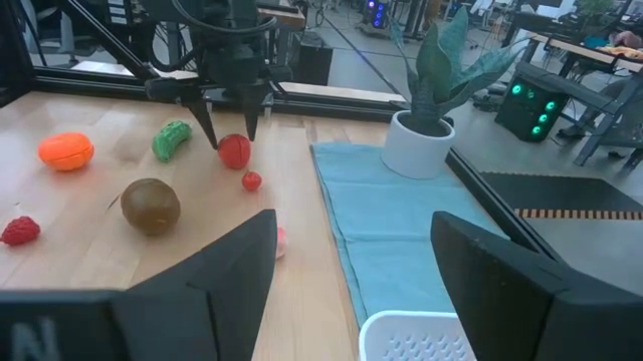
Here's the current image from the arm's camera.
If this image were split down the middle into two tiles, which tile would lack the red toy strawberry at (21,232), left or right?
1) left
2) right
2
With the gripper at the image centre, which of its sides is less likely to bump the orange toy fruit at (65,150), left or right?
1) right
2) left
1
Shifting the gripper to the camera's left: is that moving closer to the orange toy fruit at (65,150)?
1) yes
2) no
1
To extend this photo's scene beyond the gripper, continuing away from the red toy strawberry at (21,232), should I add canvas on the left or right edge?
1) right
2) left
1
